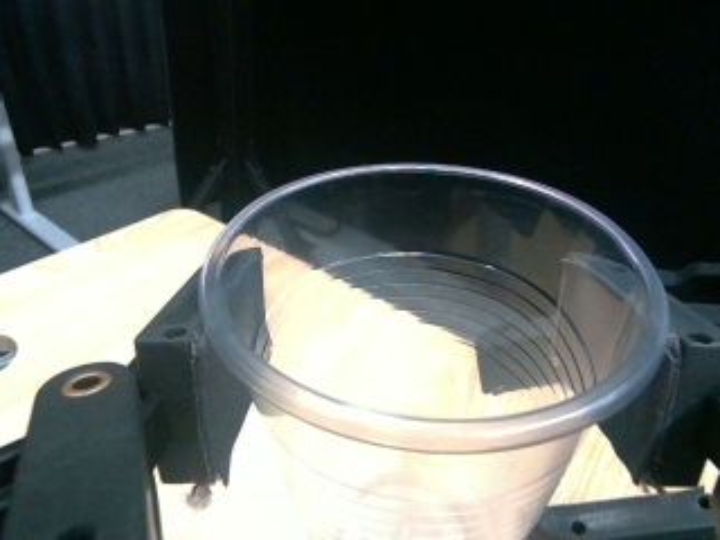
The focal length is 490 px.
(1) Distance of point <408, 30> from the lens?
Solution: approx. 3 ft
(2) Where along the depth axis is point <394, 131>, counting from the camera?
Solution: approx. 4 ft
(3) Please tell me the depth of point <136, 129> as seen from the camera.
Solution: approx. 8 ft
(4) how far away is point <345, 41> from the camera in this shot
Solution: approx. 4 ft
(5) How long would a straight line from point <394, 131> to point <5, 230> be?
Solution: approx. 4 ft
